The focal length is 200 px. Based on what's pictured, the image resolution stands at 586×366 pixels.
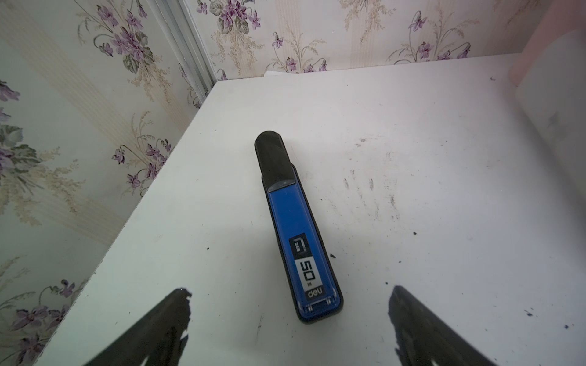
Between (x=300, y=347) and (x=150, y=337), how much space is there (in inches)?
4.49

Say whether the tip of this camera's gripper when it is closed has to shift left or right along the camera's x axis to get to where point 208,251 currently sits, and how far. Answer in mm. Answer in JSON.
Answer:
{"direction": "left", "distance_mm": 80}

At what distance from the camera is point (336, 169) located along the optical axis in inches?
9.26

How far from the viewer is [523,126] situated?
8.84 inches

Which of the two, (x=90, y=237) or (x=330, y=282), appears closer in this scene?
(x=330, y=282)

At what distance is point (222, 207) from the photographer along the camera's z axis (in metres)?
0.233

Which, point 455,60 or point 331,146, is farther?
point 455,60

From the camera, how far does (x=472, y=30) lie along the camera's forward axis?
32.2cm

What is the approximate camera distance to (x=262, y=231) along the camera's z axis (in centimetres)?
20.6

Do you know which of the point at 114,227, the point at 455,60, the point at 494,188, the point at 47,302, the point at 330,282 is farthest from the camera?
the point at 455,60

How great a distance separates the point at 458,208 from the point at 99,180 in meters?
0.402

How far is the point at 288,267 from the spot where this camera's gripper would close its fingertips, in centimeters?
5.4

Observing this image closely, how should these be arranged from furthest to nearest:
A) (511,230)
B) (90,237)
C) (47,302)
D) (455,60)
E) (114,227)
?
(455,60), (114,227), (90,237), (47,302), (511,230)

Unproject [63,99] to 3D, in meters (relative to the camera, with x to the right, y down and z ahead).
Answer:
(-0.250, -0.085, 0.228)

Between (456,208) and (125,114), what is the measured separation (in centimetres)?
41.3

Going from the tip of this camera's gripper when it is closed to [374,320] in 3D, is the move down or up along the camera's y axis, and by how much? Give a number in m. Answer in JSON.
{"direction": "down", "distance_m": 0.044}

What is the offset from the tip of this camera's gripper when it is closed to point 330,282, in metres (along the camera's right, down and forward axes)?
(0.028, 0.014, 0.044)

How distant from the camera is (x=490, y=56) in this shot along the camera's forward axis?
0.317 meters

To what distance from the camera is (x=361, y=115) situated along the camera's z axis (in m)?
0.283

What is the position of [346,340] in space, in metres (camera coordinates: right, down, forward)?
(0.041, 0.106, 0.145)

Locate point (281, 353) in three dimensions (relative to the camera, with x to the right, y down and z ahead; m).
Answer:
(-0.006, 0.116, 0.147)

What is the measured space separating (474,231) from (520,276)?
0.119 ft

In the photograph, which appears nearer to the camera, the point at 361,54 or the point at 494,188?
the point at 494,188

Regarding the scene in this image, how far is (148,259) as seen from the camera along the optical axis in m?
0.212

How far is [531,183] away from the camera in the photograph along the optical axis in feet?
0.613

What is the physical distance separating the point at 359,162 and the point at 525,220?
14.1cm

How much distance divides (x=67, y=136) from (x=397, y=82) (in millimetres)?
438
